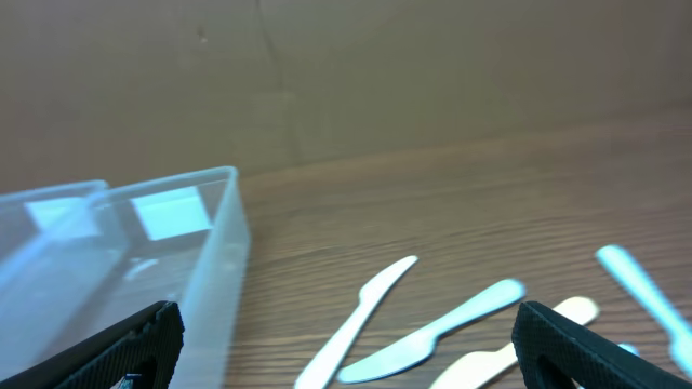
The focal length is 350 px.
(1) If the image were rotated 180 degrees in its own plane, which side of the light blue plastic knife @ 616,259 would the white plastic utensil @ 318,372 be on, right or left? Answer in JSON.
Solution: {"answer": "right"}
(2) Scanning the photo bottom row first and moving up, which gets encountered earlier, the light blue plastic knife @ 616,259 or the white plastic utensil @ 318,372? Answer in JSON.
Solution: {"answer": "the white plastic utensil"}
(3) For someone being photographed and looking back at this camera, is the light blue plastic knife @ 616,259 on their right or left? Answer in JSON.
Solution: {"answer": "left"}
